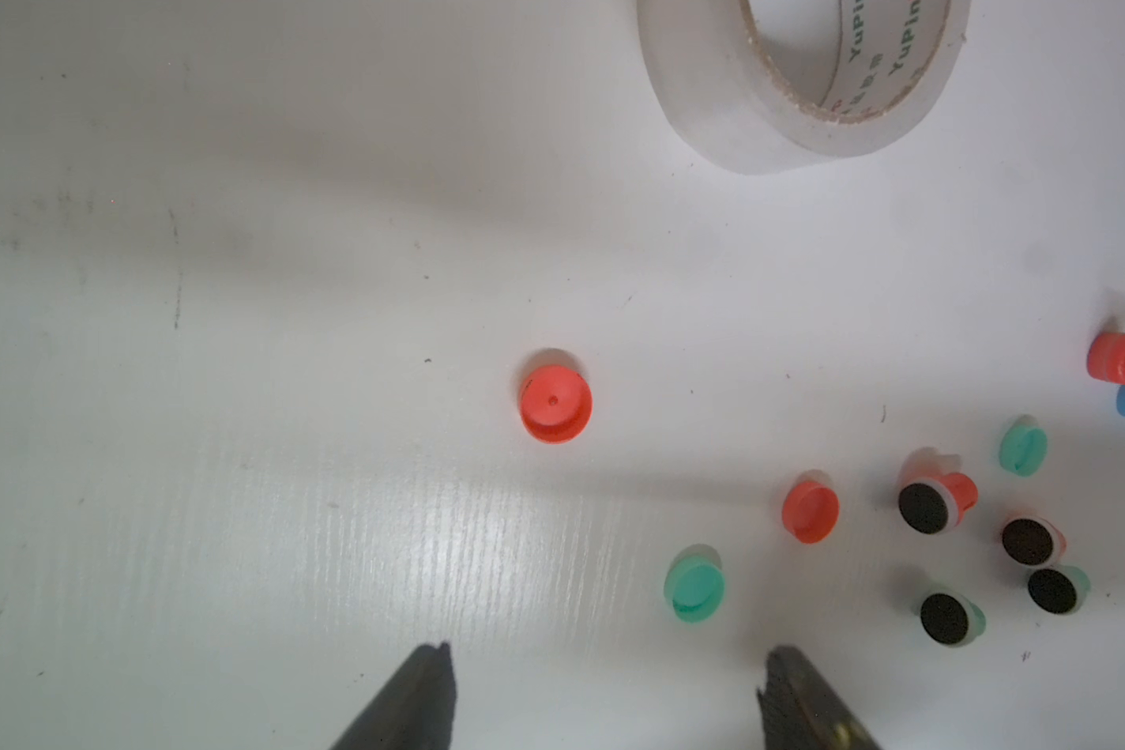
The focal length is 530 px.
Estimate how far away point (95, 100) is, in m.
0.137
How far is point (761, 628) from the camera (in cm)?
25.1
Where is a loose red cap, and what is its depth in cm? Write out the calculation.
Location: (554, 404)
Endpoints: (555, 364), (555, 443)
Size in the image = 443 - 364 = 79 px
True size ≈ 2.7 cm
Distance = focal length * true size / size in the image = 530 * 2.7 / 79 = 18.1 cm
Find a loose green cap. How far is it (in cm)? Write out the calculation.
Location: (695, 583)
Endpoints: (667, 601), (722, 574)
Size in the image = sqrt((722 - 667)^2 + (601 - 574)^2) = 61 px
True size ≈ 2.7 cm
Distance = focal length * true size / size in the image = 530 * 2.7 / 61 = 23.5 cm
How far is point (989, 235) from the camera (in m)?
0.252
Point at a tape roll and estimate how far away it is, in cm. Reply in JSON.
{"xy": [806, 32], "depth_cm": 20.1}
